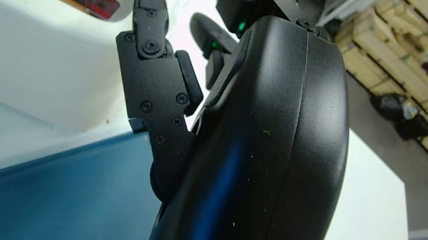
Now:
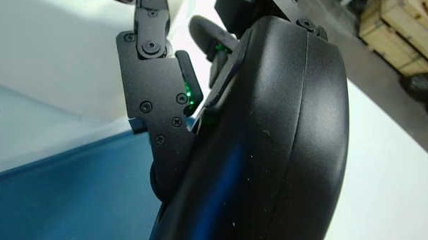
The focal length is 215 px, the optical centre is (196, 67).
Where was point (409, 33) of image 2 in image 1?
[379, 56]
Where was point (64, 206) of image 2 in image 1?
[30, 214]
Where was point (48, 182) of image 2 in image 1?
[15, 190]
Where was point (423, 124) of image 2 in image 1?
[392, 142]
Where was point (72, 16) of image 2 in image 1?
[51, 30]
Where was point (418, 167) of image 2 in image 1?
[381, 182]
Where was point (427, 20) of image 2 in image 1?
[395, 44]
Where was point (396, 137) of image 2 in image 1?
[360, 152]
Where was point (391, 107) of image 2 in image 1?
[363, 124]
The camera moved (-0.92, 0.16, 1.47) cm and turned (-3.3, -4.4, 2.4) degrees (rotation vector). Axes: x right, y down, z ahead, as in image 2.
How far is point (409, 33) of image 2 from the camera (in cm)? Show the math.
Same point in image 1: (379, 56)
Lens distortion: too large to triangulate
Depth by eye: about 217.1 cm
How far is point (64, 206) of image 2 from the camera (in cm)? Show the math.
Same point in image 1: (30, 214)
Lens distortion: too large to triangulate
Depth by eye: about 18.8 cm
